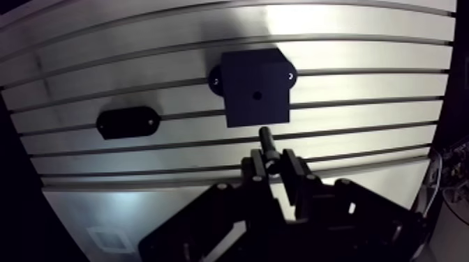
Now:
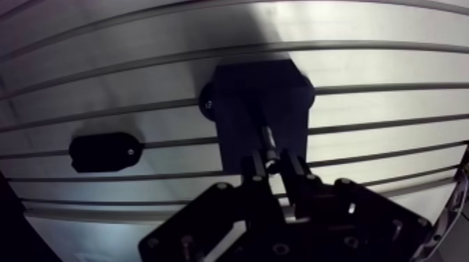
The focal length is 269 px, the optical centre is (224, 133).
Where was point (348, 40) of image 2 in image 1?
[322, 33]
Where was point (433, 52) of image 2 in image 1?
[395, 43]
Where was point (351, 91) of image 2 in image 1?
[327, 74]
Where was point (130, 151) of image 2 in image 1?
[151, 122]
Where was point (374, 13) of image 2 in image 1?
[343, 12]
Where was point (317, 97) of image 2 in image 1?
[298, 78]
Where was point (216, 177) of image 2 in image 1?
[219, 145]
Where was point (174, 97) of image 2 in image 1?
[188, 77]
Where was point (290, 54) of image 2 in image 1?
[278, 44]
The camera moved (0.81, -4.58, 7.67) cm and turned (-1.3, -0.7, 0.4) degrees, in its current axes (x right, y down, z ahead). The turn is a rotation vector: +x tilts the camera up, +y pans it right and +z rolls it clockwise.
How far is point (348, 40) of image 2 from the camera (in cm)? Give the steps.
Same point in image 1: (322, 33)
Lens distortion: too large to triangulate
Depth by eye ≈ 23.5 cm
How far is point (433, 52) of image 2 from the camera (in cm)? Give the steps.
Same point in image 1: (395, 43)
Lens distortion: too large to triangulate
Depth by eye ≈ 23.0 cm
